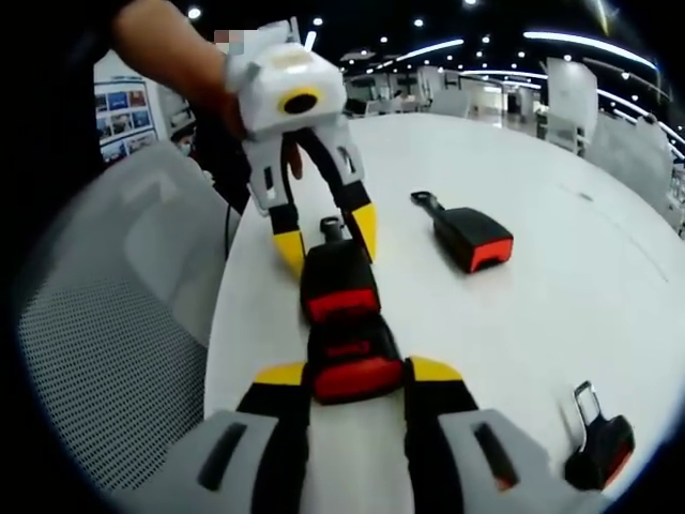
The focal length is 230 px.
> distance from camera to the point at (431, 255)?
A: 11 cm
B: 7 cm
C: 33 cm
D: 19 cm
D
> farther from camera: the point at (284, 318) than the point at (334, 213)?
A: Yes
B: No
B
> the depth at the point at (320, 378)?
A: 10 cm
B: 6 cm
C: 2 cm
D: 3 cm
A
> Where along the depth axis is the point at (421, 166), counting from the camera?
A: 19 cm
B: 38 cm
B
